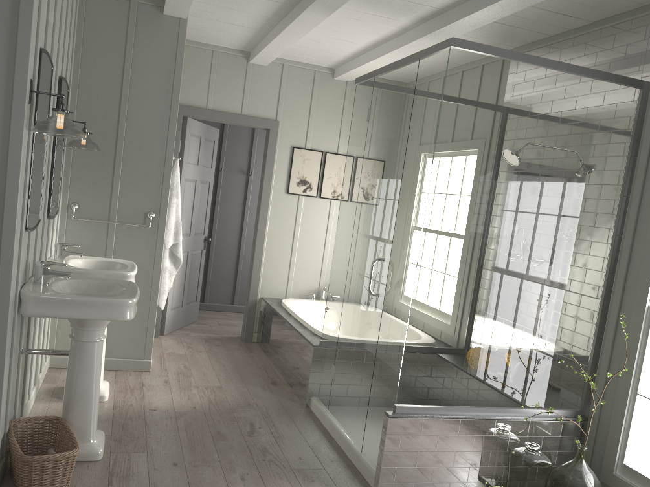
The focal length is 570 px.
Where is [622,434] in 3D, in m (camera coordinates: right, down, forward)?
(1.57, 1.02, 3.13)

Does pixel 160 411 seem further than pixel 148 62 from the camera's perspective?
No

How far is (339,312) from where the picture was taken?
151 inches

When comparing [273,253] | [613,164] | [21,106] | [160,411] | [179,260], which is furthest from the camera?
[273,253]

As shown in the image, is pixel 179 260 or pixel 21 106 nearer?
pixel 21 106

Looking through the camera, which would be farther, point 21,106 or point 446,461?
point 446,461

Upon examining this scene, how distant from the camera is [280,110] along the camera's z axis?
5513 millimetres

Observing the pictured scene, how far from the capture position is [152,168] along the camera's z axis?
4.22 m

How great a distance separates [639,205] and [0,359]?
328 cm

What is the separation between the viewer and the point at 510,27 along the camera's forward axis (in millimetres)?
3892

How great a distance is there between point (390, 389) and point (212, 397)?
1.55 meters

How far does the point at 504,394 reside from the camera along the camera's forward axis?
10.5 ft

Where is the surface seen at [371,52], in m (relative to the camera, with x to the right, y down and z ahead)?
(0.39, -1.58, 4.81)

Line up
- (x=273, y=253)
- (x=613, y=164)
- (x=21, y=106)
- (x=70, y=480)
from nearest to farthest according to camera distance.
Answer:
(x=21, y=106)
(x=70, y=480)
(x=613, y=164)
(x=273, y=253)

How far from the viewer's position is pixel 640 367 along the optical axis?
3089 millimetres

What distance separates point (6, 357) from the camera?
2.44 m

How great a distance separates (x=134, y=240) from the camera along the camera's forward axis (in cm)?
424

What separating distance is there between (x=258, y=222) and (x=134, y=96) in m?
1.84

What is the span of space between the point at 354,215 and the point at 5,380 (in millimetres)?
2234

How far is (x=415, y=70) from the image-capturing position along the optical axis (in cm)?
317

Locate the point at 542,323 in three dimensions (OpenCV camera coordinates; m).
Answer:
(1.19, 0.44, 3.23)

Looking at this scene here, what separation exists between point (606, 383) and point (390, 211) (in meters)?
1.52

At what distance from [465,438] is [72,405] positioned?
208cm
